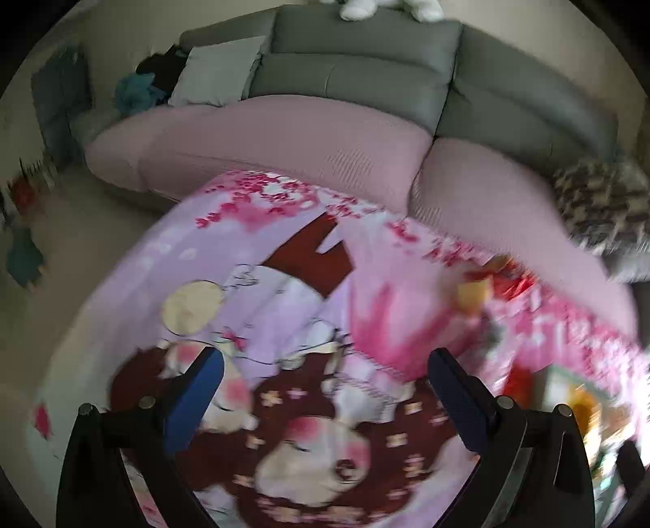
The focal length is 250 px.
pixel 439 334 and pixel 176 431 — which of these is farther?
pixel 439 334

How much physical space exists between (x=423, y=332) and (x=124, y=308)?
12.37 inches

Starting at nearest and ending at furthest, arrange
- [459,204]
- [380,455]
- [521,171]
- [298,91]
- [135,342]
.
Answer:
[380,455] < [135,342] < [459,204] < [521,171] < [298,91]

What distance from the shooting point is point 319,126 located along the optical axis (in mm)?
529

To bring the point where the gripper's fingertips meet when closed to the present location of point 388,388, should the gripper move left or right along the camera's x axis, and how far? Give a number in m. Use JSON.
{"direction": "right", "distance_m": 0.055}

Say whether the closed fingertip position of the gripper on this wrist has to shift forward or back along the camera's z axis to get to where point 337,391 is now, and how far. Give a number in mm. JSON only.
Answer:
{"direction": "forward", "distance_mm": 60}

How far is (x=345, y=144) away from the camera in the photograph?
481mm

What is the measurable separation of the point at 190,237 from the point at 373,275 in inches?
8.59

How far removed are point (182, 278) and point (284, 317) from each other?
0.394 feet

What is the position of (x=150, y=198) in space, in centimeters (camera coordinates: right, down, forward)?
(-58.1, -27.2, 65.6)

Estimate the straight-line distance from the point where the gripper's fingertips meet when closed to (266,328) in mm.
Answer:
95

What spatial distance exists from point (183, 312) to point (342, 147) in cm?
43.7

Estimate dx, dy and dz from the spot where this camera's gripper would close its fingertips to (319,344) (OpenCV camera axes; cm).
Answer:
(-0.4, 2.1, 7.8)

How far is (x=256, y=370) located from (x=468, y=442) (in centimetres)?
16.8

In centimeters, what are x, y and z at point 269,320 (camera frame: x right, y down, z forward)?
(-4.8, 3.6, 21.5)

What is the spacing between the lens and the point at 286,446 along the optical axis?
0.162 m

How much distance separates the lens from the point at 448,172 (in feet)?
1.469

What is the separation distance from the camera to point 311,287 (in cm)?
23.8

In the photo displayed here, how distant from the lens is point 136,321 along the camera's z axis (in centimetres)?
19.9

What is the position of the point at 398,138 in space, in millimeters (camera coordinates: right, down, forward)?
(195, -369, 557)

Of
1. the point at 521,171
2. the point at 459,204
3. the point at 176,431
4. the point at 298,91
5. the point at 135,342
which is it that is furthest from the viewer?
the point at 298,91

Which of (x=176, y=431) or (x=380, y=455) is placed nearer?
(x=176, y=431)

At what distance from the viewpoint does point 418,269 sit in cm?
27.1

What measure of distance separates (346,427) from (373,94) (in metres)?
0.916

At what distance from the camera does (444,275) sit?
0.270 meters

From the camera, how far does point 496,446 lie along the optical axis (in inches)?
1.82

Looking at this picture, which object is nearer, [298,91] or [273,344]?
[273,344]
